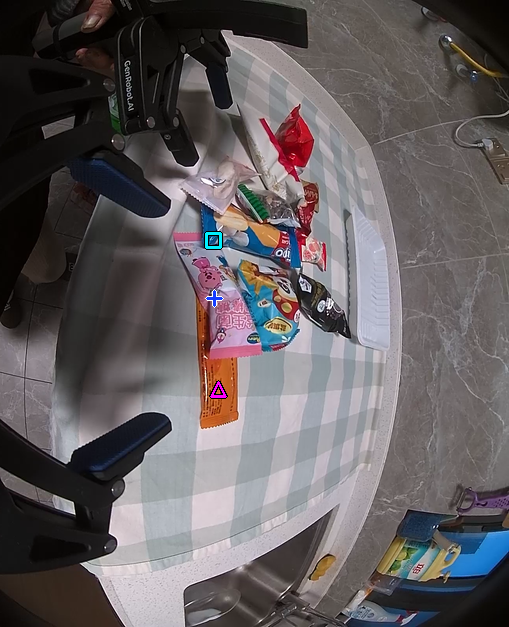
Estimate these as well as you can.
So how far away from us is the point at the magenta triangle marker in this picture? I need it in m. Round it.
approx. 0.21 m
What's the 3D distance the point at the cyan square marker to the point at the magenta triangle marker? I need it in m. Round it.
approx. 0.13 m
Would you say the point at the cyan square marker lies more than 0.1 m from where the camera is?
yes
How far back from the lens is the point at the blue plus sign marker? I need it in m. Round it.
approx. 0.19 m
